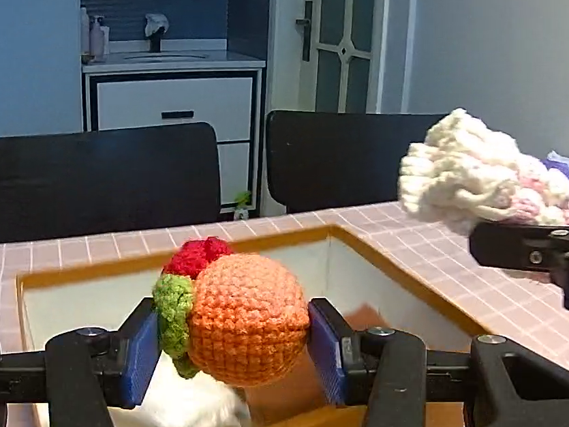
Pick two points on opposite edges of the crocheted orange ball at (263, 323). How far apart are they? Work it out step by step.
True size ~ 3.1 cm
Edge pixels: (192, 309), (306, 332)
Apparent size = sqrt((306 - 192)**2 + (332 - 309)**2) = 116 px
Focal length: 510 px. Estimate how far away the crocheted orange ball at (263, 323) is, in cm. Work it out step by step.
Depth = focal length * true size / apparent size = 510 * 3.1 / 116 = 13.6 cm
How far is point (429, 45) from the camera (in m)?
1.227
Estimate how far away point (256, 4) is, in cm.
215.7
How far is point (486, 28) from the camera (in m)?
1.026
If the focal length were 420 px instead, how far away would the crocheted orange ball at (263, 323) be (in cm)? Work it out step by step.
Depth = focal length * true size / apparent size = 420 * 3.1 / 116 = 11.2 cm
